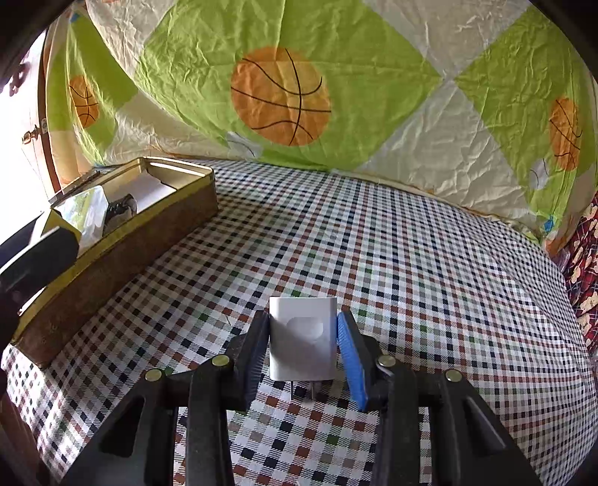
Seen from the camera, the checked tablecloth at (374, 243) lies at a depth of 23.8 cm.
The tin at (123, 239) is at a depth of 15.0 cm.
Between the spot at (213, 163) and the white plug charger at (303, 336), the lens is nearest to the white plug charger at (303, 336).
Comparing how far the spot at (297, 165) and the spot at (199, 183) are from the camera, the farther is the spot at (297, 165).
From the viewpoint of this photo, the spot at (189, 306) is 16.0 cm away.
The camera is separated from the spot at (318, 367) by 11.4 cm.
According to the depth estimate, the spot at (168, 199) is 18.3 cm from the camera.
